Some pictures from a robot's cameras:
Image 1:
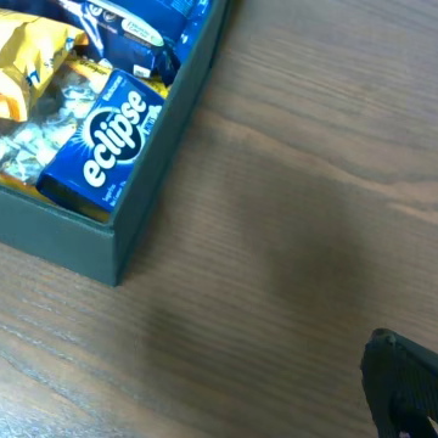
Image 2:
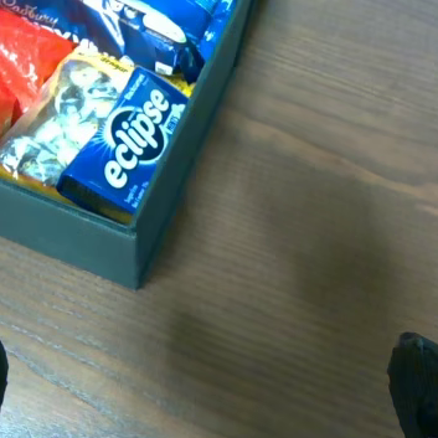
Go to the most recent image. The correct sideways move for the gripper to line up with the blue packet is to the left.
